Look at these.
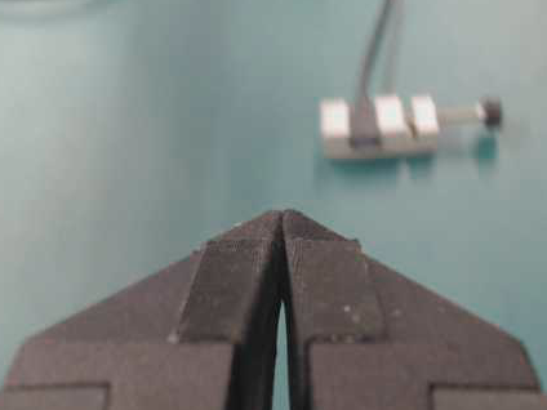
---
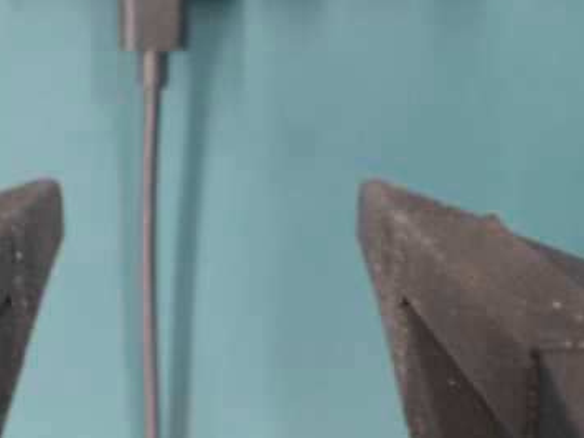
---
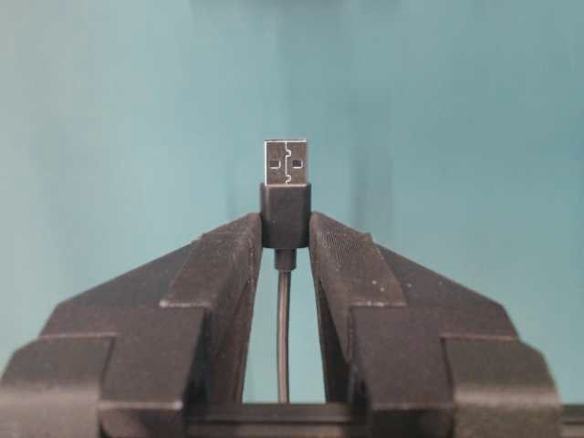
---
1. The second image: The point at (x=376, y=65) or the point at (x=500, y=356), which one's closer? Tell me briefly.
the point at (x=500, y=356)
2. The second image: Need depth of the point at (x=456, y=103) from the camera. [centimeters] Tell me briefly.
Maybe 25.8 cm.
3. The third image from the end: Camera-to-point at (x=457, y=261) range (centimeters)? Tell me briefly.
Roughly 40.8 cm from the viewpoint.
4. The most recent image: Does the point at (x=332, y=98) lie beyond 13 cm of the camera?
yes
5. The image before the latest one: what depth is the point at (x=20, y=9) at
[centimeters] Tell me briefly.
Looks like 23.6 cm.
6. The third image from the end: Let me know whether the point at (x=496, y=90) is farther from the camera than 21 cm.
yes
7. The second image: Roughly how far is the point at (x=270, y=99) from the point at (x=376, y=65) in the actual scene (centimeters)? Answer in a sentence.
It's about 2.7 cm.
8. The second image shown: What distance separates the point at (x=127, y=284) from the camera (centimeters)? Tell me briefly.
Roughly 24.8 cm from the viewpoint.
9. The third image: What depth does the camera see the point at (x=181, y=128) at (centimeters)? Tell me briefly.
Looks like 20.6 cm.
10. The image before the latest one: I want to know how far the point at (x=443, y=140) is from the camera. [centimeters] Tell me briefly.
25.8 cm or so.
